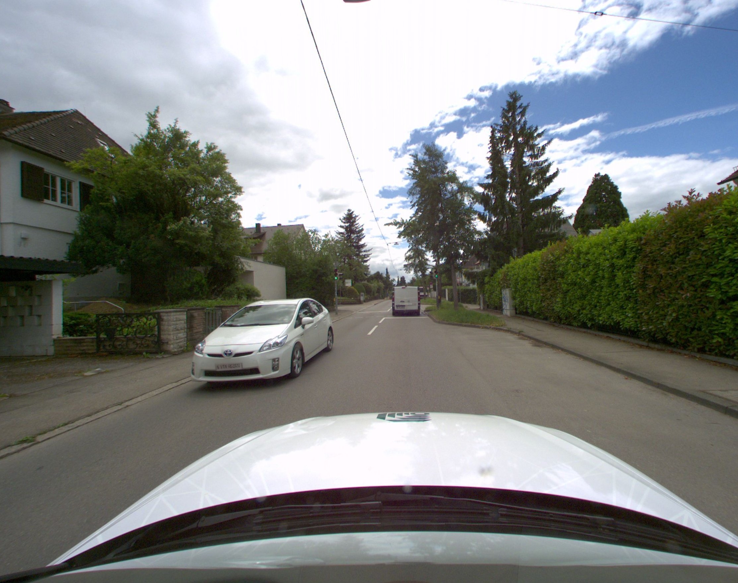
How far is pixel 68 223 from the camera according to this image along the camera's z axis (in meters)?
15.0

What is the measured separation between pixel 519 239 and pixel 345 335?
14.8 m

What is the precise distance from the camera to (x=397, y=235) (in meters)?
26.6

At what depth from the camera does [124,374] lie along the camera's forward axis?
7036 mm

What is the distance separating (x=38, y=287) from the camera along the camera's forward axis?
9382 mm

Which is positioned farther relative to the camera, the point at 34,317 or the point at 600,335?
the point at 34,317

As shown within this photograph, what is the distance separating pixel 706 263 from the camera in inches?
209

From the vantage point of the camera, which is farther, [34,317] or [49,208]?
[49,208]

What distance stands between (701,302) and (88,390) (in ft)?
36.2

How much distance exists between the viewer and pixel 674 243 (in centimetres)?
594

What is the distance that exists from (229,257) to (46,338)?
24.8 ft

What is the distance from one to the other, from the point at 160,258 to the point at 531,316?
16058 mm

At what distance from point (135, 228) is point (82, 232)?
367cm

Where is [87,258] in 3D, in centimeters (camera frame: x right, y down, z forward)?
(-1083, -128, 1367)

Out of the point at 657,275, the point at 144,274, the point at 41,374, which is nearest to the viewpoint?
the point at 657,275

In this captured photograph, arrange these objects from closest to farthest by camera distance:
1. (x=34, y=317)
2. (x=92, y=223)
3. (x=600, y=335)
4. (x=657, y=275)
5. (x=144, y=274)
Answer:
(x=657, y=275), (x=600, y=335), (x=34, y=317), (x=92, y=223), (x=144, y=274)

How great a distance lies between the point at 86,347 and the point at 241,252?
25.5 feet

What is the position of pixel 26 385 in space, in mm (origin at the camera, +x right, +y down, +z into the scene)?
(-5958, 1640, 6285)

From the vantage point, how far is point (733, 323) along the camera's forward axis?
4.89 m

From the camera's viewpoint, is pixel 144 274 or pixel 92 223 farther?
pixel 144 274

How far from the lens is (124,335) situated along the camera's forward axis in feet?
31.0

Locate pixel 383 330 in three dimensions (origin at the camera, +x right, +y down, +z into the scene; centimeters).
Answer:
(64, 154, 1274)

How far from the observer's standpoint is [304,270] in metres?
27.2
